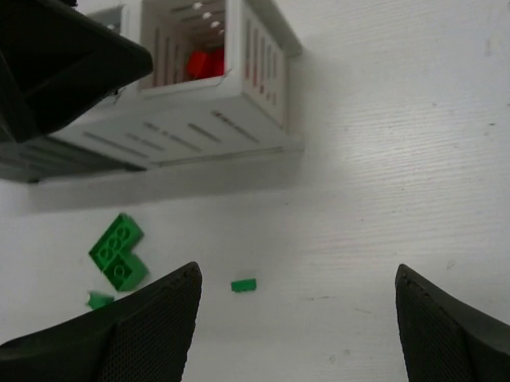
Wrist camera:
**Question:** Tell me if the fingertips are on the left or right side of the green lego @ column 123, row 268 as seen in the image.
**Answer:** right

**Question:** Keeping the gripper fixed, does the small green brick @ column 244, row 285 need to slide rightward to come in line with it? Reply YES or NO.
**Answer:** YES.

